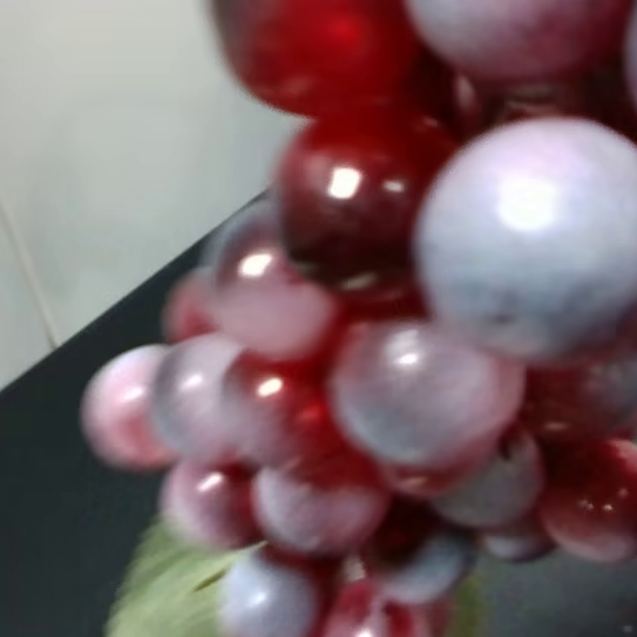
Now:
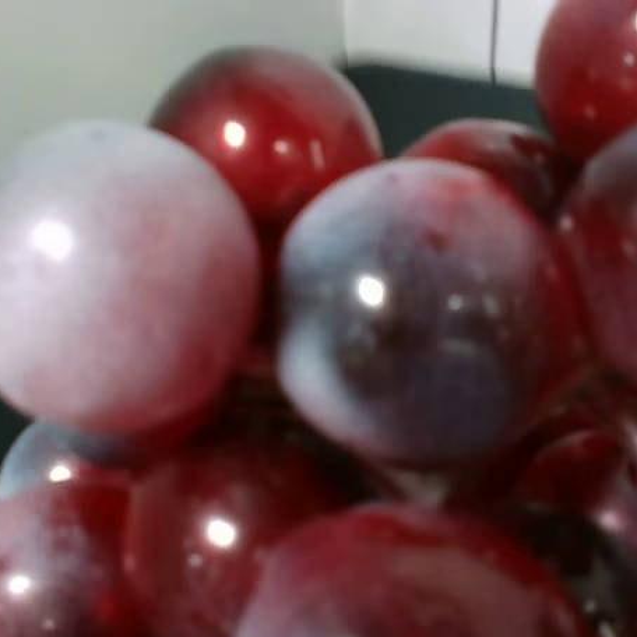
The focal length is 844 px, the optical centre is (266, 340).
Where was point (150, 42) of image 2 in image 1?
[218, 93]
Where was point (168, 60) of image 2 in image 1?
[234, 110]
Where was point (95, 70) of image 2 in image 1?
[166, 118]
